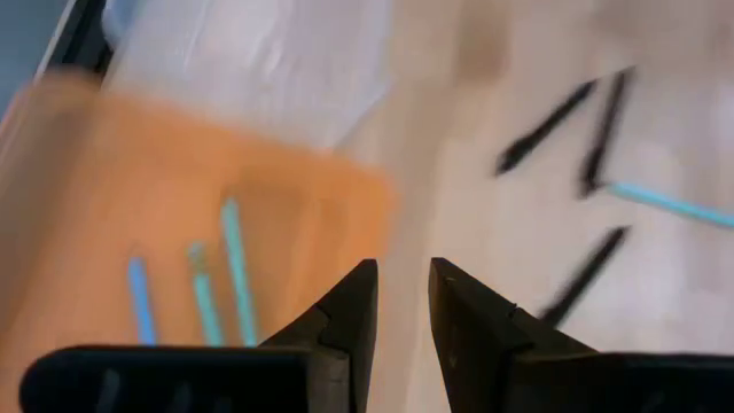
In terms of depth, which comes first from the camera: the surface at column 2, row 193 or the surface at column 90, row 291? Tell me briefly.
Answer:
Closer: the surface at column 2, row 193
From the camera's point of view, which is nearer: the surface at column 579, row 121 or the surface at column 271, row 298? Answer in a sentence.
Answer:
The surface at column 271, row 298 is the nearer one.
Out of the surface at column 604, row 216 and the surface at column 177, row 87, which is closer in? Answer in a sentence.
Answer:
The surface at column 177, row 87 is closer to the camera.
